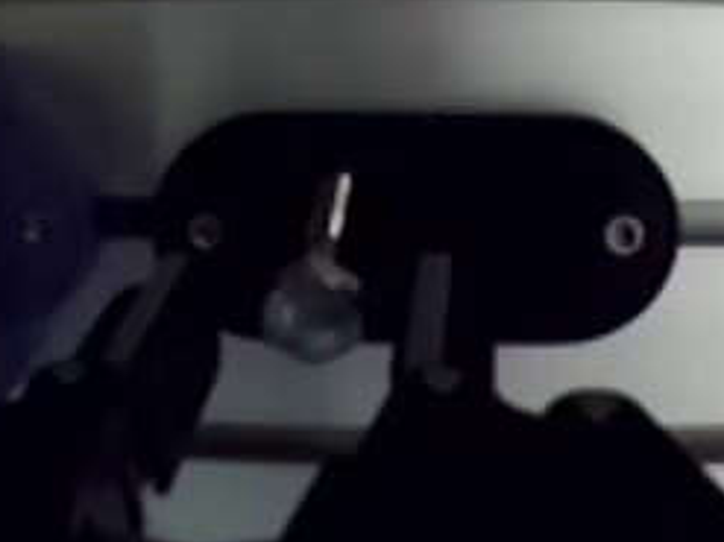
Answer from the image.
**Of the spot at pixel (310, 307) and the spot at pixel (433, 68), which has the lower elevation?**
The spot at pixel (433, 68).

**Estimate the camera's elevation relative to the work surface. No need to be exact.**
0.22 m.

